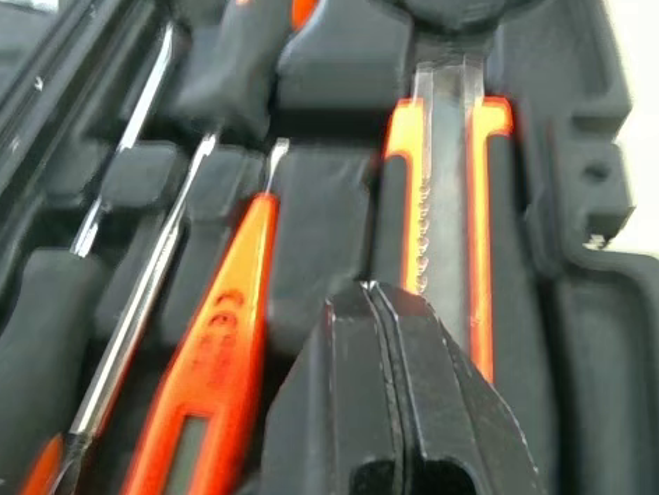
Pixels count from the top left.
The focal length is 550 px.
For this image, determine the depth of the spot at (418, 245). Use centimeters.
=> 11.7
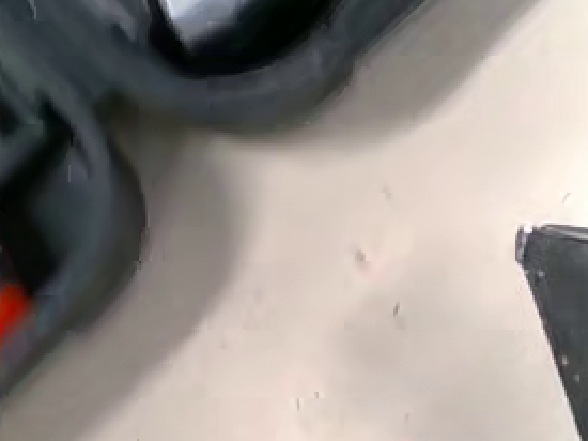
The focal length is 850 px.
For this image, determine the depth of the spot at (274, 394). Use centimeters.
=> 16.1
